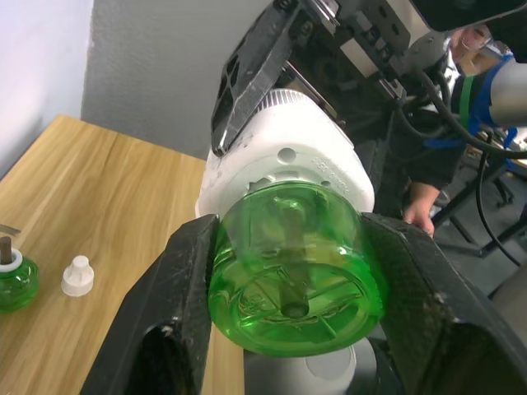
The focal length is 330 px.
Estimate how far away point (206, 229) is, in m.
0.085
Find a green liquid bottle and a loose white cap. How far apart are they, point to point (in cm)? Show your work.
Green liquid bottle: pixel (292, 264), depth ≈ 7.3 cm
Loose white cap: pixel (76, 276), depth ≈ 28.7 cm
Difference across the image ≈ 18.1 cm
Depth difference = 28.7 − 7.3 = 21.4 cm
Total distance = √(difference across the image² + depth difference²) = √(18.1² + 21.4²) = 28.0 cm
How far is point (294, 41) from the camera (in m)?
0.127
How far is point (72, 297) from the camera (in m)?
0.297
